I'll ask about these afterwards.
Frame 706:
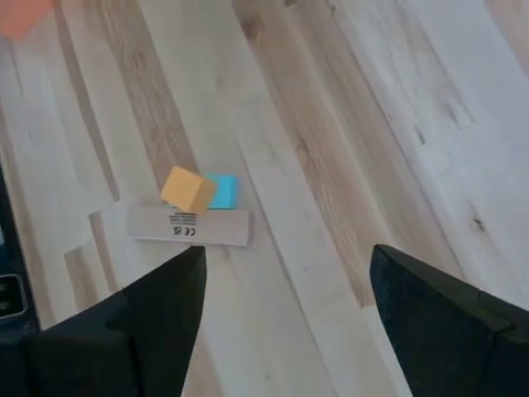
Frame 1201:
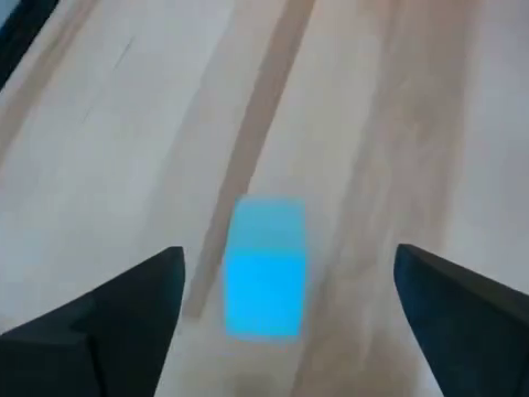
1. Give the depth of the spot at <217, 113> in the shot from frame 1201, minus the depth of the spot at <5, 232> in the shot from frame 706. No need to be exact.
-217 mm
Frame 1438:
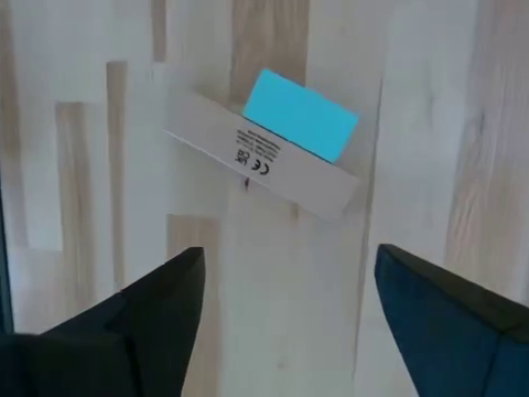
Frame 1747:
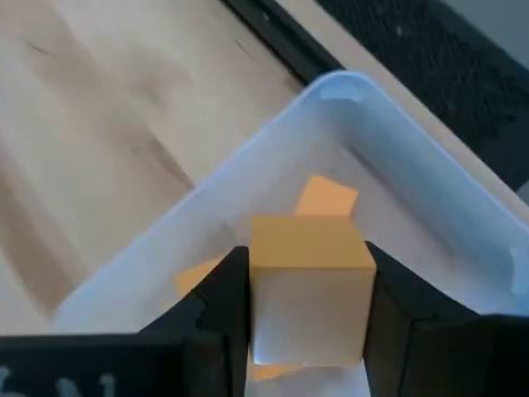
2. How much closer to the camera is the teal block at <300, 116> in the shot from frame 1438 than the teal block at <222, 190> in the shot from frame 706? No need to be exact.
106 mm
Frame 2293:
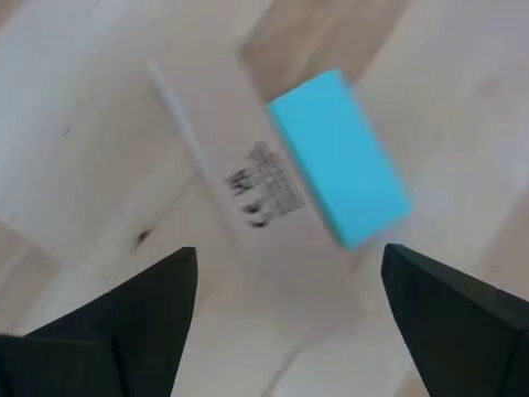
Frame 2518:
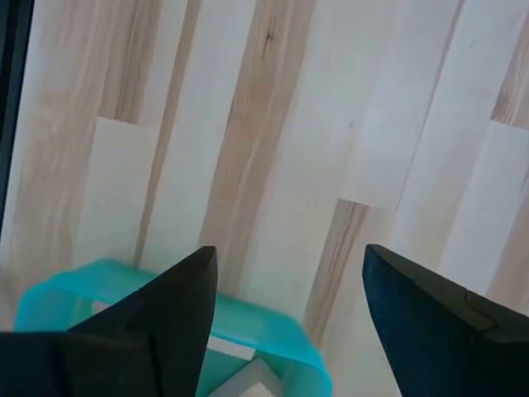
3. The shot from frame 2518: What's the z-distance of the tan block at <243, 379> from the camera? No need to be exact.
260 mm
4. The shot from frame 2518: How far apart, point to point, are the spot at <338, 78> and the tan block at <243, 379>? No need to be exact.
224 mm
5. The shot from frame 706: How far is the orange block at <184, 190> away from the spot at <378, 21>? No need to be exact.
211 mm
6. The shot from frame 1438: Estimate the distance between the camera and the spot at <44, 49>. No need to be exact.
247 mm
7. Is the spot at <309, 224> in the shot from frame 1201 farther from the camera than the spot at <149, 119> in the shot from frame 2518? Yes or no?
No
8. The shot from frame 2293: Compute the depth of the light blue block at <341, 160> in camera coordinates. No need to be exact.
133 mm
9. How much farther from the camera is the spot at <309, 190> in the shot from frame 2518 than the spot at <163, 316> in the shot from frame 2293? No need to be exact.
179 mm
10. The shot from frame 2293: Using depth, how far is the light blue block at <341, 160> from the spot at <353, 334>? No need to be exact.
71 mm
